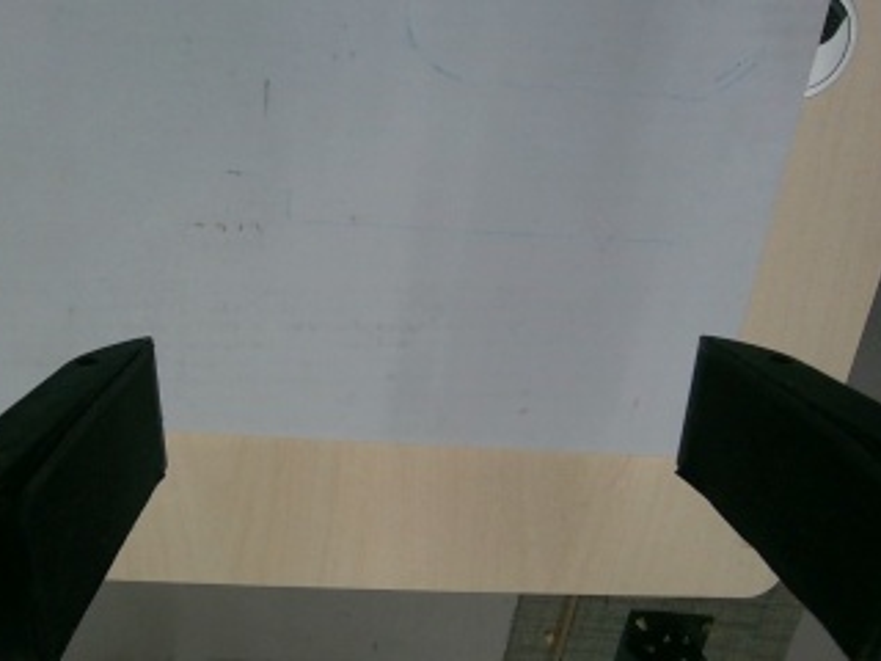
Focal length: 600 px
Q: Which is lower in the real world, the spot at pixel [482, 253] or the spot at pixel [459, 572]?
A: spot at pixel [459, 572]
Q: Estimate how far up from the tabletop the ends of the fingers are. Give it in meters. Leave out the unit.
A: 0.227
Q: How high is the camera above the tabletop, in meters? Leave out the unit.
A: 0.331
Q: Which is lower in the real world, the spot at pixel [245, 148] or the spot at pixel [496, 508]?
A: spot at pixel [496, 508]
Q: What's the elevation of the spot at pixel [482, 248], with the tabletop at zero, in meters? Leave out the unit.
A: 0.023
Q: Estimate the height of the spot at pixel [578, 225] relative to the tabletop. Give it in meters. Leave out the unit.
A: 0.023
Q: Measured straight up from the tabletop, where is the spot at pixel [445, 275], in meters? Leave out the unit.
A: 0.022
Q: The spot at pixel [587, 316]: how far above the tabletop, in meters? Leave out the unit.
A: 0.022
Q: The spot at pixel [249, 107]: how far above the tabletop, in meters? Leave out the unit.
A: 0.024
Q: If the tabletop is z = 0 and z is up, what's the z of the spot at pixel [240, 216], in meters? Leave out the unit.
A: 0.022
